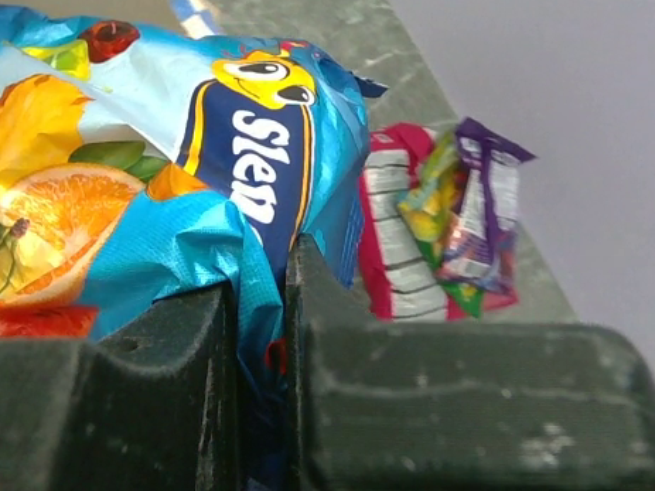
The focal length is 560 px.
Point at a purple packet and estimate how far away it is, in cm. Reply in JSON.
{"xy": [478, 253], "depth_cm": 54.0}
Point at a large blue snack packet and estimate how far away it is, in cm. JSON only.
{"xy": [67, 173], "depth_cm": 12.3}
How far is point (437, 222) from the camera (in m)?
0.534
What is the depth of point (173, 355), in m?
0.066
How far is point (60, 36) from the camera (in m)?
0.162
